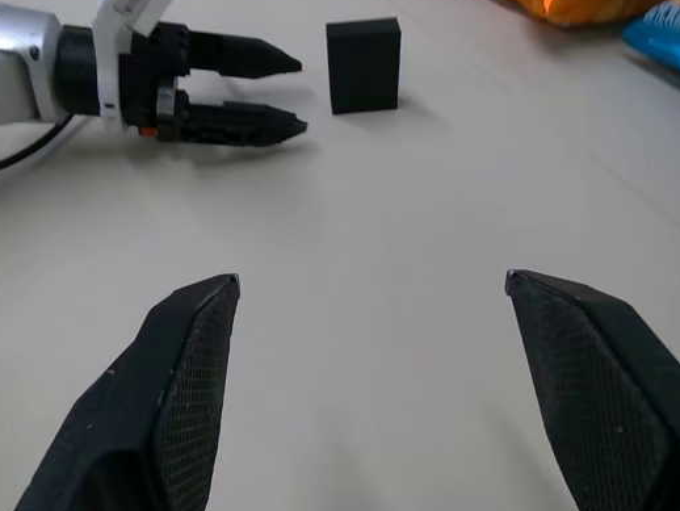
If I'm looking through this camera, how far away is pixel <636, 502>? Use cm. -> 6.5 centimeters
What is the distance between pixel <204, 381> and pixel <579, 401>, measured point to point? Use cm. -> 5.5 centimeters
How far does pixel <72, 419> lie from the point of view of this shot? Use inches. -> 2.4 inches
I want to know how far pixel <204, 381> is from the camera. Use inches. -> 3.0 inches
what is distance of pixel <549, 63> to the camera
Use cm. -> 34.1 centimeters
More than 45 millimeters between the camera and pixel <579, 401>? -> Yes
